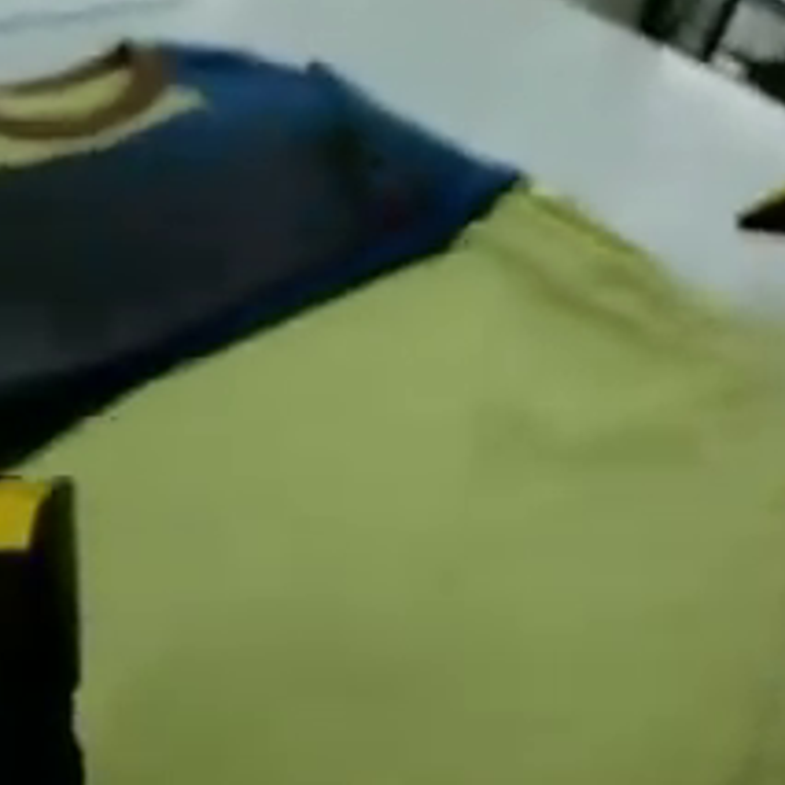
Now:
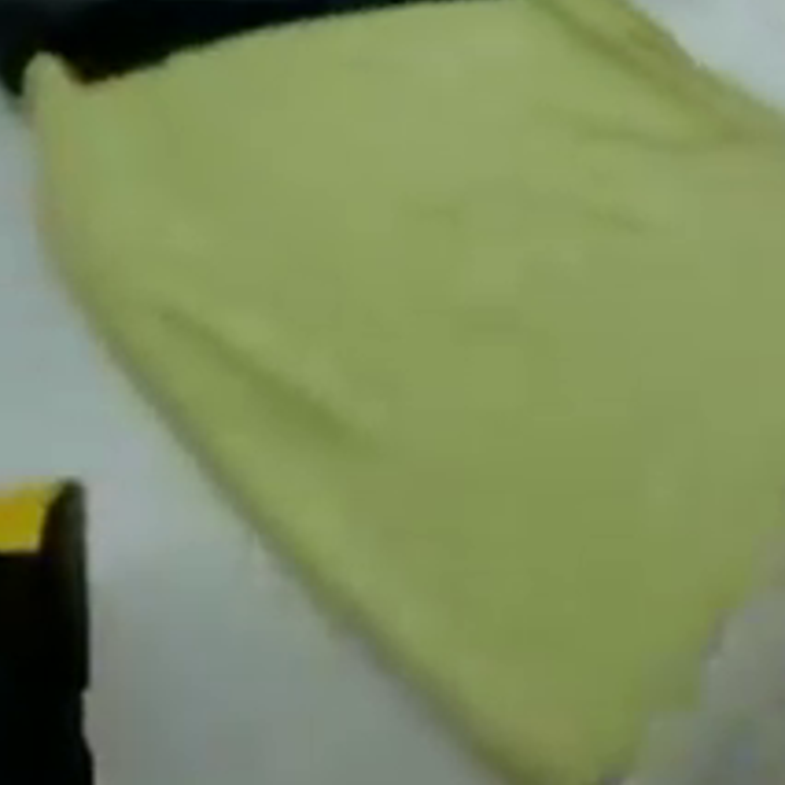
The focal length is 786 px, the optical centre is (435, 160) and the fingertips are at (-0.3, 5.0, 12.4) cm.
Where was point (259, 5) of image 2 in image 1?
[141, 358]
